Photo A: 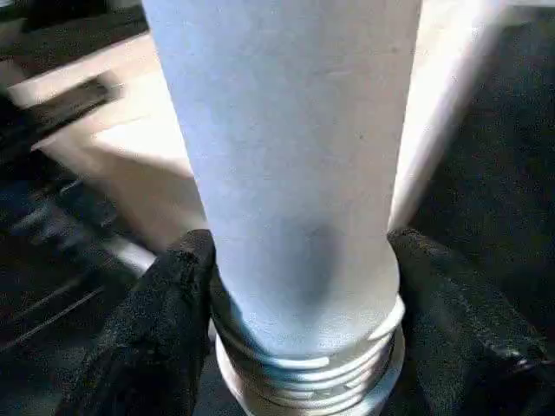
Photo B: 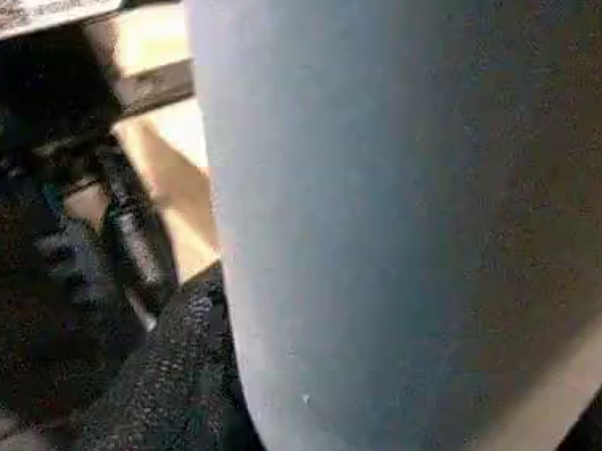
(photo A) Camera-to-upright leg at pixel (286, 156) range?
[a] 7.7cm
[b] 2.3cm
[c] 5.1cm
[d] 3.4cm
c
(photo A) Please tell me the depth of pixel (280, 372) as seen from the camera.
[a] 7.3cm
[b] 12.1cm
a
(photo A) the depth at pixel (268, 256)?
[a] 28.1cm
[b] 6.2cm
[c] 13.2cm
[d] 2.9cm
b
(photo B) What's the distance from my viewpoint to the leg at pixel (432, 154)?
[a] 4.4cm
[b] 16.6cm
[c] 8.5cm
a
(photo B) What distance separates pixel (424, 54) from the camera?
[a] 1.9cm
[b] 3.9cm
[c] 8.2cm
b
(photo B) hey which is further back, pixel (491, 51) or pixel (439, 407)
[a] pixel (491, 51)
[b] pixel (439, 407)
b
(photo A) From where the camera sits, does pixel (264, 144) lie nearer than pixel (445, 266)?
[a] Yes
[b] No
a
